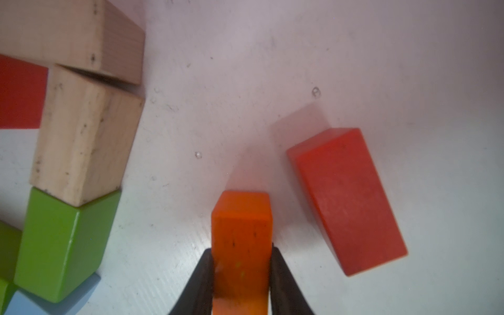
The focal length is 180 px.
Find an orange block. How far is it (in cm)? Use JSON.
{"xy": [242, 219], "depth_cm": 8.0}
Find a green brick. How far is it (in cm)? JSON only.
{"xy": [65, 233], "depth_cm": 10.1}
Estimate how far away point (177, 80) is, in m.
0.105
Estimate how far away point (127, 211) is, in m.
0.120
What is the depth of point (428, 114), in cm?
9.8
